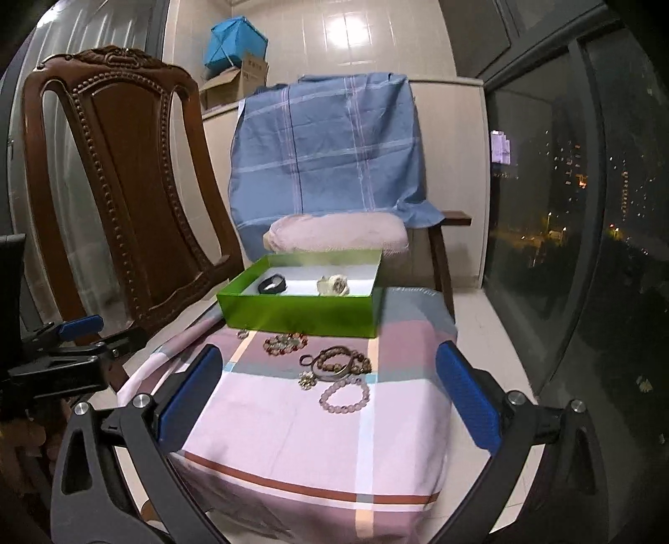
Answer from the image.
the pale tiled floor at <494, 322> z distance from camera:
99.6 cm
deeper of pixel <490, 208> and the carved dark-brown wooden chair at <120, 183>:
Pixel <490, 208>
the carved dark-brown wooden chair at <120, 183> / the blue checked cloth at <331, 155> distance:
100.1 cm
